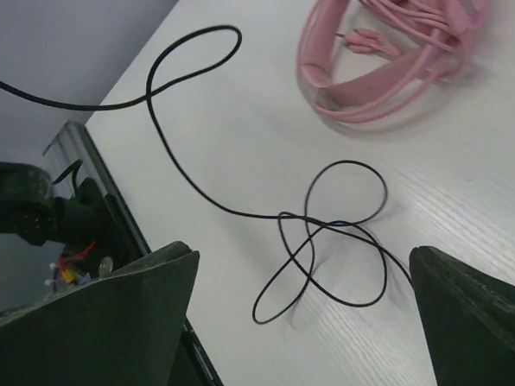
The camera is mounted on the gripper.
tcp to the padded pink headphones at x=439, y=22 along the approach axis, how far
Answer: 8.9 in
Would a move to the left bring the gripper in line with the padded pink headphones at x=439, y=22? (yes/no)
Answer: no
